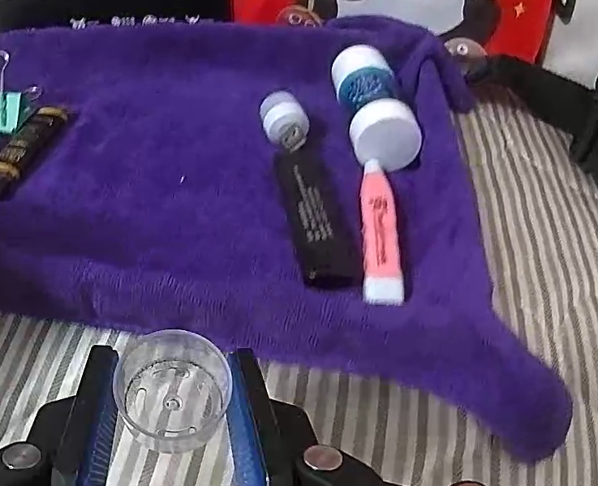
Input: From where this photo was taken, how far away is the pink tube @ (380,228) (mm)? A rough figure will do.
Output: 218 mm.
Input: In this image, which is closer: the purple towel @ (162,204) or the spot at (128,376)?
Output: The spot at (128,376).
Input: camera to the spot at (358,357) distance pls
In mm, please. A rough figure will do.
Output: 179 mm.
